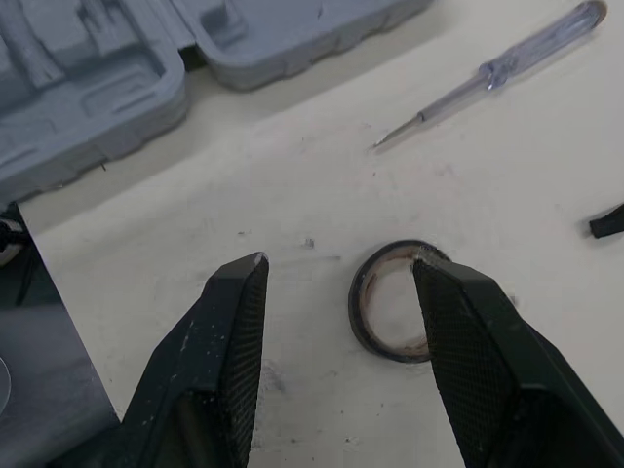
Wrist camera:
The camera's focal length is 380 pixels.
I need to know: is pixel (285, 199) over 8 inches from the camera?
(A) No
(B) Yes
(A)
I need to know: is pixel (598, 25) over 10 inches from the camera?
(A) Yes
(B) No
(B)
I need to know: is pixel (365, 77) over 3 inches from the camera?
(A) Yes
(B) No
(A)
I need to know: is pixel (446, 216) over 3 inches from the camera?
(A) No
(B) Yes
(B)
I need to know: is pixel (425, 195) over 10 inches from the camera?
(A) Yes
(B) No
(B)
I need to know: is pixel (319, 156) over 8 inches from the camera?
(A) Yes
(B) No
(B)
